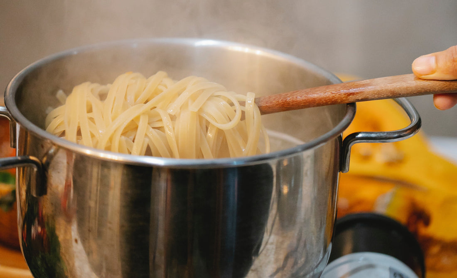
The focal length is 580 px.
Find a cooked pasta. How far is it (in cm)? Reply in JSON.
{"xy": [160, 118], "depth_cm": 42.7}
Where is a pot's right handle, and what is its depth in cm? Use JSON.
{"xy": [382, 135], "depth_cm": 36.9}
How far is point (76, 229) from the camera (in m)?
0.332
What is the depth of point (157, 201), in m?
0.312
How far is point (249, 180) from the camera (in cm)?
31.5
